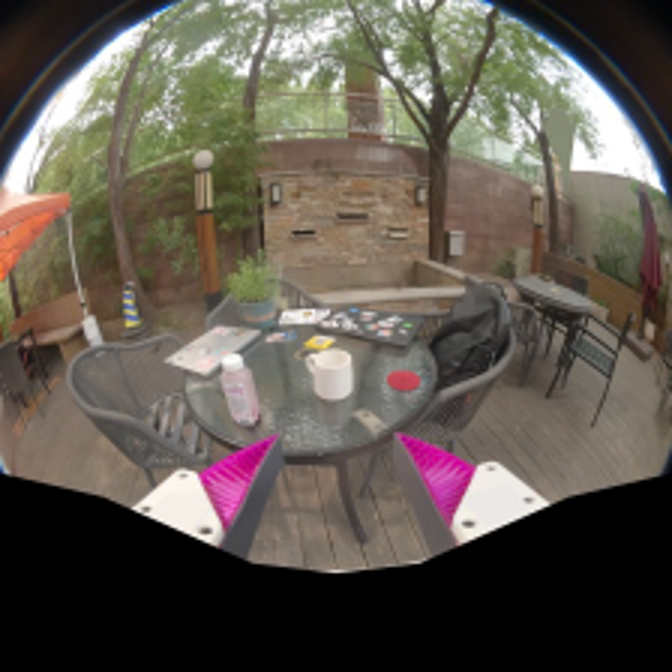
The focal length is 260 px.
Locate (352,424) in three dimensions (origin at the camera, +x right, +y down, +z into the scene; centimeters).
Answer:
(3.3, 19.8, 55.3)

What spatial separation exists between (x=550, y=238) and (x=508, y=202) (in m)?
1.19

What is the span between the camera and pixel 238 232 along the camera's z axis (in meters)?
3.10

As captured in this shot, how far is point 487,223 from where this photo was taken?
13.144 ft

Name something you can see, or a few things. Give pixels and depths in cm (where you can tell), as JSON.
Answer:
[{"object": "small red bowl-like dish", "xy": [406, 382], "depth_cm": 68.6}, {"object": "round dark glass-topped patio desk", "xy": [271, 424]}, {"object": "squat white cylindrical cup", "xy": [331, 373], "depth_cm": 59.3}]

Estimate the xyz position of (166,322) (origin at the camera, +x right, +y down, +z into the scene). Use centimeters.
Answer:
(-226.7, -16.0, 293.5)

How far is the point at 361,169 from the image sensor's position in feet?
10.89

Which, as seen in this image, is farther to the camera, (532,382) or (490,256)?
(490,256)

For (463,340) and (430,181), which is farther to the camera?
(430,181)

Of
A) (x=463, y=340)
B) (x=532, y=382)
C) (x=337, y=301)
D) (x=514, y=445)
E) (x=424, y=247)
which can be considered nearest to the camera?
(x=463, y=340)

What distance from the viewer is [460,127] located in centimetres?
311.0

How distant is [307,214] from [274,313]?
2.89 m

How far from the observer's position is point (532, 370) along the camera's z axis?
182.9 centimetres

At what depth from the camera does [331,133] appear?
302.7cm

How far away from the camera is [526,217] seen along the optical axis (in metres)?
4.13

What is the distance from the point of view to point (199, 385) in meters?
0.68

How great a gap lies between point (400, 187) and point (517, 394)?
3.35 metres

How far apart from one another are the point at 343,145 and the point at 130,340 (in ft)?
12.86
